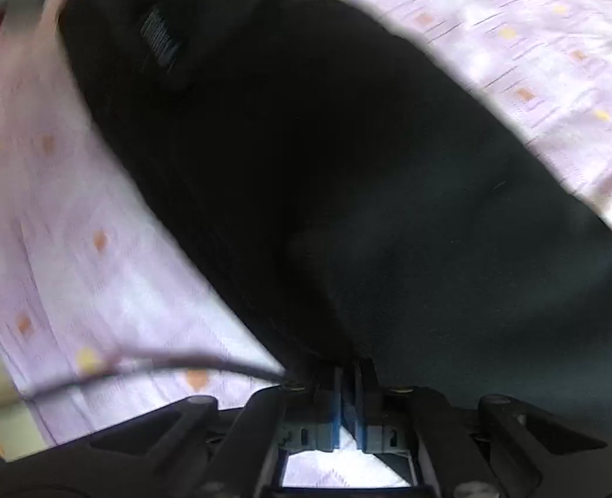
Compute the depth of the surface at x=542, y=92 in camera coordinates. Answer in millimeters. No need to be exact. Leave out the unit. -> 252
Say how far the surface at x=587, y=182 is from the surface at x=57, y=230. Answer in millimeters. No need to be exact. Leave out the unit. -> 324
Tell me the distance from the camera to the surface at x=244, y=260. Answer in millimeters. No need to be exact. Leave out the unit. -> 211
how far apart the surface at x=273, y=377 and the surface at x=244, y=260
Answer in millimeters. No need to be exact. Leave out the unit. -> 57
